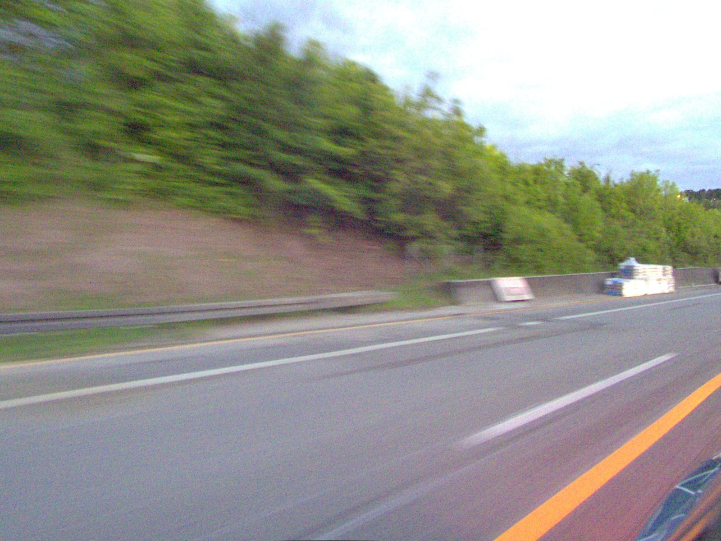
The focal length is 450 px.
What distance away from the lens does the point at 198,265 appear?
1424cm

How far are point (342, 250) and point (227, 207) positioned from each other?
5.26 meters

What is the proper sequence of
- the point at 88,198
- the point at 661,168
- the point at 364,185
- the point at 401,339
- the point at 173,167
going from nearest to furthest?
the point at 401,339, the point at 88,198, the point at 173,167, the point at 364,185, the point at 661,168

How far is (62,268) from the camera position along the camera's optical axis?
1163 centimetres

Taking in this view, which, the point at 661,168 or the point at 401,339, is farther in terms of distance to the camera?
the point at 661,168

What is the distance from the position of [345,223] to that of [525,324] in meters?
11.8

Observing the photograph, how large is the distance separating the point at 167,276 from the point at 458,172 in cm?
1354

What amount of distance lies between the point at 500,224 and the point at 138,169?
18969 millimetres

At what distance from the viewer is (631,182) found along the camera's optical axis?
180ft

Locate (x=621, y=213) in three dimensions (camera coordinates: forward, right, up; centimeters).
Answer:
(4552, 2537, 541)

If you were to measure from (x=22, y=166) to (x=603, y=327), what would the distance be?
1757 centimetres

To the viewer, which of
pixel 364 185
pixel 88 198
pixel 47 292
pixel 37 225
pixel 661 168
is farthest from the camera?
pixel 661 168

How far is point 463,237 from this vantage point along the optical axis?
82.9 ft

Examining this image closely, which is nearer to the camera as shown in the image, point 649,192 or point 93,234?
point 93,234

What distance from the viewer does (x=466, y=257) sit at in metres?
25.0

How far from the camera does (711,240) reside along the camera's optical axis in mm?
58938

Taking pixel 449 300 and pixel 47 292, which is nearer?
pixel 47 292

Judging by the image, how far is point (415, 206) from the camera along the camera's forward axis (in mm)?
21932

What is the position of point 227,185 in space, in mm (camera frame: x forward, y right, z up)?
(18668, -5677, 3455)

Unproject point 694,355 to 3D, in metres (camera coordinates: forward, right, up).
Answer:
(8.23, 5.80, -1.43)

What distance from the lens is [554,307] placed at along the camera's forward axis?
17702mm

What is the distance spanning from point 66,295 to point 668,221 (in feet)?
202

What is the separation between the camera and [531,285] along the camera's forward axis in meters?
20.4
